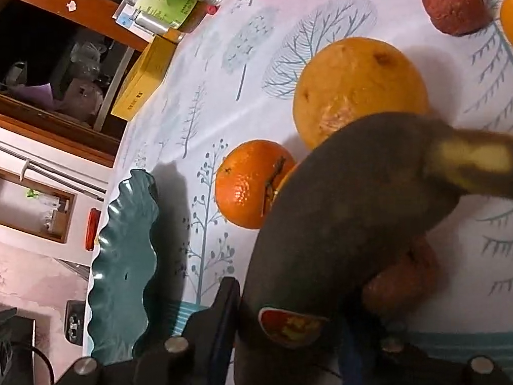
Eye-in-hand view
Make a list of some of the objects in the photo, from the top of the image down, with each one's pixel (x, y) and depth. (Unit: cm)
yellow box: [149, 70]; 46.4 cm
large orange: [350, 79]; 9.2 cm
large orange: [248, 179]; 14.2 cm
teal scalloped plate: [120, 302]; 31.0 cm

